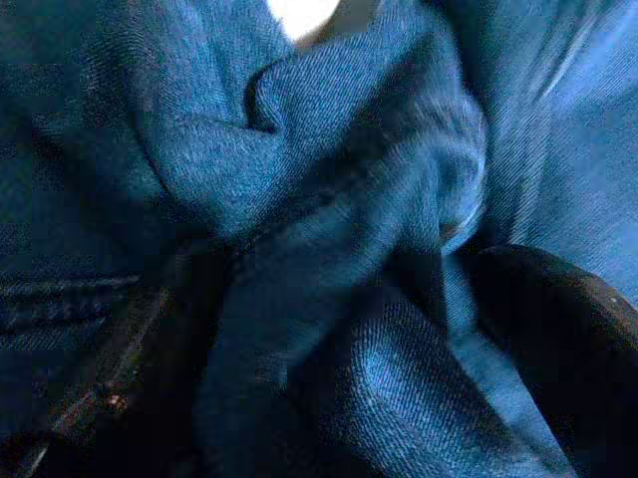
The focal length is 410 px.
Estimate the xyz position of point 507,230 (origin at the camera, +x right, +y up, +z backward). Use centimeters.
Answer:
(5.0, 0.1, -10.4)

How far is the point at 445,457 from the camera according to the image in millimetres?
66

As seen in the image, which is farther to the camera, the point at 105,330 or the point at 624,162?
the point at 624,162

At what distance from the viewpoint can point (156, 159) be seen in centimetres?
8.5

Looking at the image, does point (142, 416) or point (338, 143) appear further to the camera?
point (338, 143)

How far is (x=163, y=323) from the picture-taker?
6.6 cm

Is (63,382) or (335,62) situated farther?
(335,62)

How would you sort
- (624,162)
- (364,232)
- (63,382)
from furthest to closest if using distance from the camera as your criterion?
(624,162) → (364,232) → (63,382)

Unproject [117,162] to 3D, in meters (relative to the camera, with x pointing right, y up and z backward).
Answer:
(-0.044, 0.016, -0.089)

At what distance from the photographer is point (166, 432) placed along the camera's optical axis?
2.51 inches

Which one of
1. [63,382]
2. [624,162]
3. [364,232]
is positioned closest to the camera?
[63,382]

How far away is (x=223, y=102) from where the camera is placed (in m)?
0.09

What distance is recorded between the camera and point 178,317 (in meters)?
0.07

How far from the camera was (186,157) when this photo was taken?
0.08 meters

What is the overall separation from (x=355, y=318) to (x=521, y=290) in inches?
1.46

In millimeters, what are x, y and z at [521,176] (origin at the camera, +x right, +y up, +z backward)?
(52, 15, -102)

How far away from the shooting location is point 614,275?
0.331ft

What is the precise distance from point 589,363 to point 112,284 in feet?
0.32

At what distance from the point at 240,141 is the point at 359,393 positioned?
57 mm

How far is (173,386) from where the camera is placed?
0.217 feet

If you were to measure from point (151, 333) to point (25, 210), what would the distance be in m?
0.06

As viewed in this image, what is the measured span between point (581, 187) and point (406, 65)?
0.06 m
